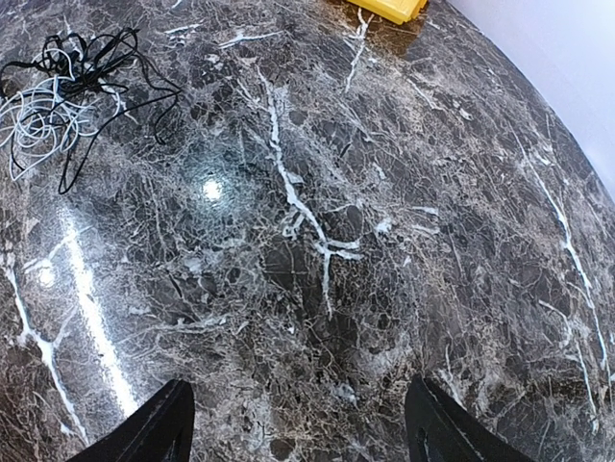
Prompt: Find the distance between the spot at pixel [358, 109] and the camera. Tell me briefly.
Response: The spot at pixel [358, 109] is at a depth of 0.275 meters.

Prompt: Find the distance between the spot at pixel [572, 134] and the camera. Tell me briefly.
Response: The spot at pixel [572, 134] is at a depth of 0.337 meters.

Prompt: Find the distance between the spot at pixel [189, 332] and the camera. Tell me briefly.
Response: The spot at pixel [189, 332] is at a depth of 0.198 meters.

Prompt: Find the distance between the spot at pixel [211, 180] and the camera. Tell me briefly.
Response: The spot at pixel [211, 180] is at a depth of 0.237 meters.

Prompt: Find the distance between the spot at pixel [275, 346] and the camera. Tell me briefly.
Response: The spot at pixel [275, 346] is at a depth of 0.201 meters.

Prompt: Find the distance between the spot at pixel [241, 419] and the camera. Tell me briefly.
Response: The spot at pixel [241, 419] is at a depth of 0.182 meters.

